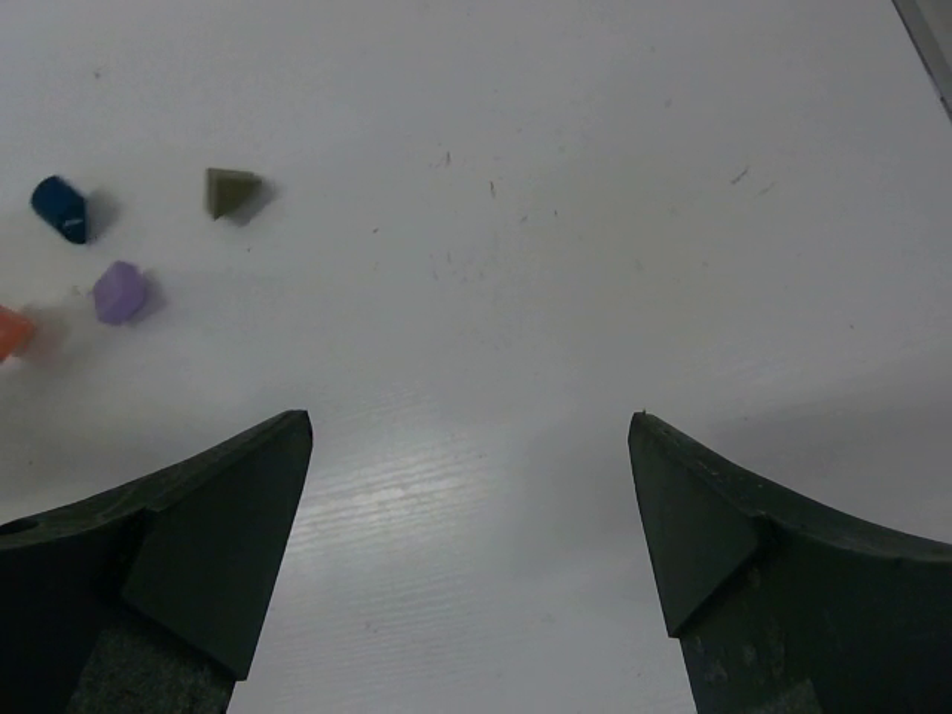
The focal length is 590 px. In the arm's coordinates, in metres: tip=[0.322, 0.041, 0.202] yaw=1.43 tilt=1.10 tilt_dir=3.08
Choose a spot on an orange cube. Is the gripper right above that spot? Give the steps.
Orange cube: at (18, 327)
Spot straight below the gripper: (535, 461)
Offset right in the image ≈ -0.338 m
Offset up in the image ≈ 0.086 m
Image right, in the arm's axes = (cos(yaw), sin(yaw)) = (cos(1.43), sin(1.43)) = (0.140, 0.990)
Image up, in the arm's axes = (-sin(yaw), cos(yaw)) = (-0.990, 0.140)
Move = offset right × image right + offset up × image up = -0.338 × (0.140, 0.990) + 0.086 × (-0.990, 0.140) = (-0.132, -0.323) m
Goal = tip + move = (0.322, 0.041) + (-0.132, -0.323) = (0.190, -0.282) m
Length of the move = √((-0.132)² + (-0.323)²) = 0.349 m
Lined up (within 0.02 m)? 0.349 ≥ 0.02, so no
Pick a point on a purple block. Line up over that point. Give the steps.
Purple block: at (121, 289)
Spot straight below the gripper: (535, 461)
Offset right in the image ≈ -0.273 m
Offset up in the image ≈ 0.113 m
Image right, in the arm's axes = (cos(yaw), sin(yaw)) = (cos(1.43), sin(1.43)) = (0.140, 0.990)
Image up, in the arm's axes = (-sin(yaw), cos(yaw)) = (-0.990, 0.140)
Move = offset right × image right + offset up × image up = -0.273 × (0.140, 0.990) + 0.113 × (-0.990, 0.140) = (-0.150, -0.254) m
Goal = tip + move = (0.322, 0.041) + (-0.150, -0.254) = (0.172, -0.213) m
Length of the move = √((-0.150)² + (-0.254)²) = 0.295 m
Lined up to begin with (within 0.02 m)? 0.295 ≥ 0.02, so no
